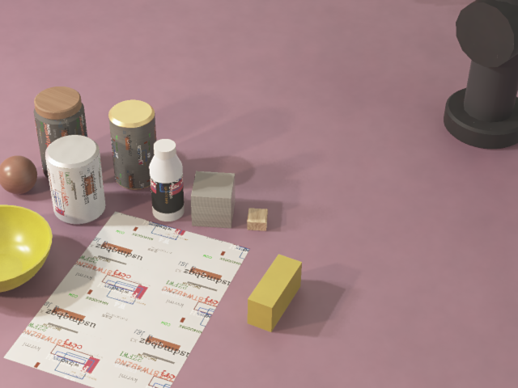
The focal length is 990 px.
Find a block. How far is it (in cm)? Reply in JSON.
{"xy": [213, 200], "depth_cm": 137.8}
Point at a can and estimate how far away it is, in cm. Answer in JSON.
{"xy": [133, 142], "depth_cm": 141.1}
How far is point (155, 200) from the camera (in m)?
1.400
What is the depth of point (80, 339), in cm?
124.5
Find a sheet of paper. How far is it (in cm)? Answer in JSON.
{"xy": [130, 306], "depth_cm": 128.9}
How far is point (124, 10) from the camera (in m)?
1.878
